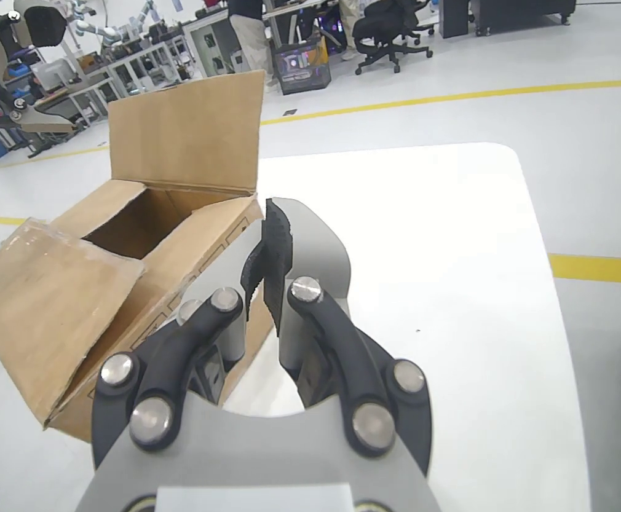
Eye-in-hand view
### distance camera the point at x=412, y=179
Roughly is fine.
50 centimetres

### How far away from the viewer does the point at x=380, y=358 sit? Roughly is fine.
8 centimetres

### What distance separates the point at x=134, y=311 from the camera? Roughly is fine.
22 centimetres

